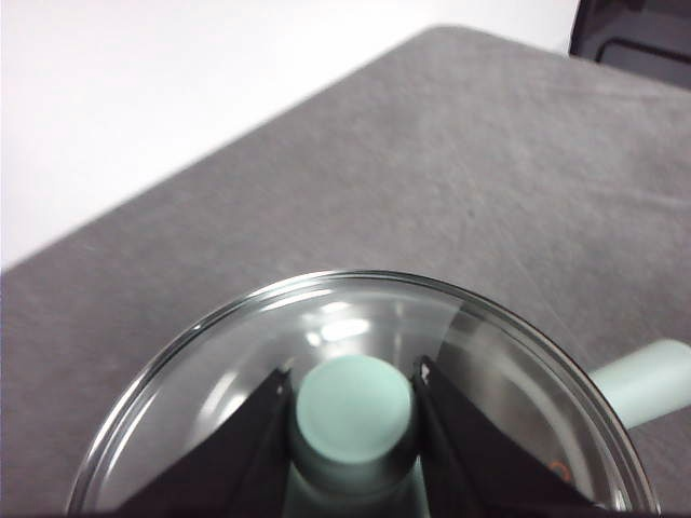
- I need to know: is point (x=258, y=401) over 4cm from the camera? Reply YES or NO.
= YES
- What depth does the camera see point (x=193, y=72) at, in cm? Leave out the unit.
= 50.4
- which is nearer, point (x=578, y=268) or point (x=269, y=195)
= point (x=578, y=268)
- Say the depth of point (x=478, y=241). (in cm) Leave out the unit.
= 45.5
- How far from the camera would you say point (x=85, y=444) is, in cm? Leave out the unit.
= 33.3
